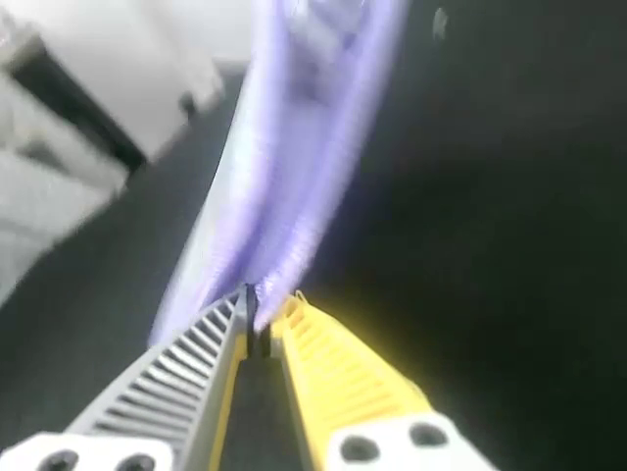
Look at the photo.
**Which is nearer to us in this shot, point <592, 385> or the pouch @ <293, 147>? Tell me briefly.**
The pouch @ <293, 147> is nearer.

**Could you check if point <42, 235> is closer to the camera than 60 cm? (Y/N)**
Y.

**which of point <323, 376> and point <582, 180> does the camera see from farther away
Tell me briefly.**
Point <582, 180> sits farther back.

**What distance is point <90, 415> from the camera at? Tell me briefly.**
Somewhere near 8.3 cm.

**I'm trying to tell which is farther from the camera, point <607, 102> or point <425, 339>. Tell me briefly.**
The farther one is point <607, 102>.

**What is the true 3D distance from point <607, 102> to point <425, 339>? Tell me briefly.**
They're about 17.4 cm apart.

